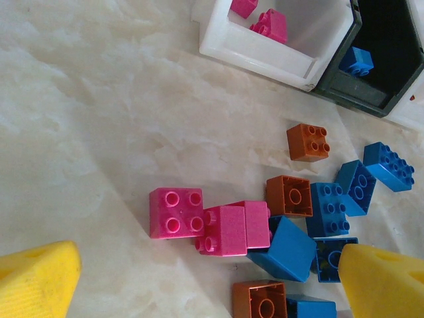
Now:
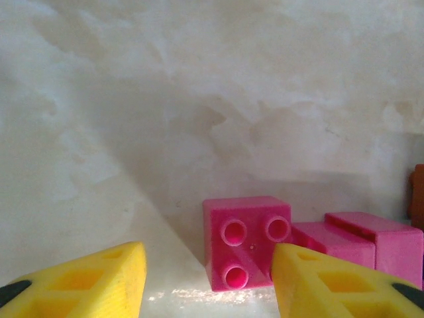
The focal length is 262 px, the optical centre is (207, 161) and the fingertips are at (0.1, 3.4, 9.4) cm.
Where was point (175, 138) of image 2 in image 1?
[133, 153]
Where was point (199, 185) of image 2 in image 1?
[146, 182]
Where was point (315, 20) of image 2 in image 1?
[211, 102]
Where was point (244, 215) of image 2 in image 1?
[177, 191]
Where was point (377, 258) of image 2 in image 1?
[246, 214]
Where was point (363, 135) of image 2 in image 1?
[239, 163]
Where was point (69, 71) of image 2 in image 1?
[70, 108]
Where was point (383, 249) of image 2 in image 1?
[248, 210]
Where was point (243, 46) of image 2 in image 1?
[173, 109]
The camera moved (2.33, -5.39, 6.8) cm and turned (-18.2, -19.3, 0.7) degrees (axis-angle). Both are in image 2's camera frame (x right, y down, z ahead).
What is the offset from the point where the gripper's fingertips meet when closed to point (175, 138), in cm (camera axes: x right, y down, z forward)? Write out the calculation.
Match in image 1: (133, 153)
Lens distortion: small
Corrected for the turn = (133, 153) rotated by (18.2, 19.3, -0.7) degrees = (222, 67)
Disparity in y = 67 − 138 = -71 px
Pixels from centre = 67 − 161 = -94 px
Depth = (focal length × move down − pixels from centre × move ahead) ÷ disparity = (262 × (-5.39) − (-94) × 6.8) ÷ (-71) = (-1412.18 − (-639.2)) ÷ (-71) = -772.98 ÷ (-71) = 10.9 cm
Right of the camera = (x − centre x) × depth ÷ focal length = (175 − 207) × 10.9 ÷ 262 = -1.3 cm
Down from the camera = (y − centre y) × depth ÷ focal length = (138 − 161) × 10.9 ÷ 262 = -1.0 cm
From the fingertips = (right, down, depth) − fingertips = (-1.3, -1.0, 10.9) − (0.1, 3.4, 9.4) = (-1.4, -4.4, 1.5) cm
Between the fingers? no
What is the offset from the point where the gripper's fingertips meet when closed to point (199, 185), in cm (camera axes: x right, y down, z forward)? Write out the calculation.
Match in image 1: (146, 182)
Lens distortion: small
Corrected for the turn = (146, 182) rotated by (18.2, 19.3, -0.7) degrees = (236, 97)
Disparity in y = 97 − 185 = -88 px
Pixels from centre = 97 − 161 = -64 px
Depth = (focal length × move down − pixels from centre × move ahead) ÷ disparity = (262 × (-5.39) − (-64) × 6.8) ÷ (-88) = (-1412.18 − (-435.2)) ÷ (-88) = -976.98 ÷ (-88) = 11.1 cm
Right of the camera = (x − centre x) × depth ÷ focal length = (199 − 207) × 11.1 ÷ 262 = -0.3 cm
Down from the camera = (y − centre y) × depth ÷ focal length = (185 − 161) × 11.1 ÷ 262 = 1.0 cm
From the fingertips = (right, down, depth) − fingertips = (-0.3, 1.0, 11.1) − (0.1, 3.4, 9.4) = (-0.4, -2.4, 1.7) cm
Between the fingers? no
